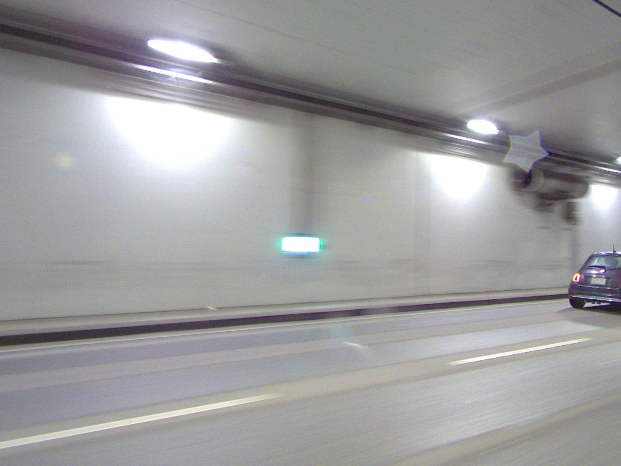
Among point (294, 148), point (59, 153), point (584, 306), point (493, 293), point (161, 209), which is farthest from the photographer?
point (493, 293)

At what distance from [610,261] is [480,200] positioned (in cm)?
420

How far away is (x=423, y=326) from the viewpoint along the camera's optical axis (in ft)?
26.1

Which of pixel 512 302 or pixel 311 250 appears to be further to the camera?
pixel 512 302

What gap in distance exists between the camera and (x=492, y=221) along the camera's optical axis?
1367 cm

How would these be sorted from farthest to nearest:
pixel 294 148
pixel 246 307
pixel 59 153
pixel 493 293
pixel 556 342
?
pixel 493 293, pixel 294 148, pixel 246 307, pixel 59 153, pixel 556 342

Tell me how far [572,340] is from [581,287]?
3646 mm

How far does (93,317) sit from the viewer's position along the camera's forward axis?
7.51 meters

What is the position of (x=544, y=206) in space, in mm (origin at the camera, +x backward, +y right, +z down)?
(-15142, 8334, -896)

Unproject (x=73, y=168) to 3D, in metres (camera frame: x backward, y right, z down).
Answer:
(-7.49, -4.25, -1.11)

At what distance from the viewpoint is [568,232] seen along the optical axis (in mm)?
16009

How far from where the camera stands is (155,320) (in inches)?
292

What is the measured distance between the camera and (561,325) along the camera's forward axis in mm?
8211

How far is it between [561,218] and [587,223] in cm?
189

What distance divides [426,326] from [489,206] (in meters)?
7.17

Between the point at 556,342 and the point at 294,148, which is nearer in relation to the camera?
the point at 556,342

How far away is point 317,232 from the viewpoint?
33.4ft

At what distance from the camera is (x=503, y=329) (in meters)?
7.79

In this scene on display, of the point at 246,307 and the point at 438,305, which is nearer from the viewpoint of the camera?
the point at 246,307

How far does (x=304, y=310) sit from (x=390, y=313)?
2.05 m

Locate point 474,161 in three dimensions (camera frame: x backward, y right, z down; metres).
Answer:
(-13.27, 5.12, -2.14)

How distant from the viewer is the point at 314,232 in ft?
33.2

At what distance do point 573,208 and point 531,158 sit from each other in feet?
9.30
